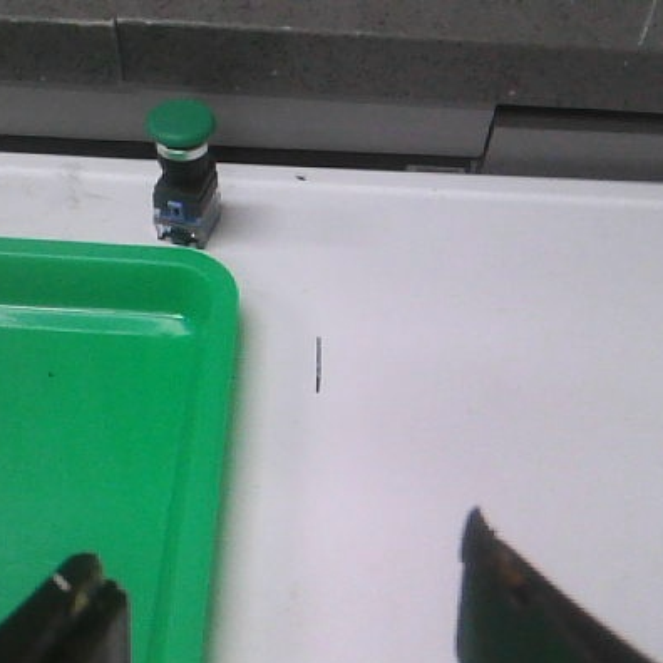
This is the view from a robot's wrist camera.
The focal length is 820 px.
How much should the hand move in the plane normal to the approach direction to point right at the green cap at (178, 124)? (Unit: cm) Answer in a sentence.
Aligning the claw with the green cap at (178, 124) in the gripper's frame takes 5.5 cm left and 4.5 cm up.
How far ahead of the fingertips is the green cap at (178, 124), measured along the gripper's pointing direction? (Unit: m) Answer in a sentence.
Only counting the approach direction, the green cap at (178, 124) is forward of the fingertip plane by 0.360 m.
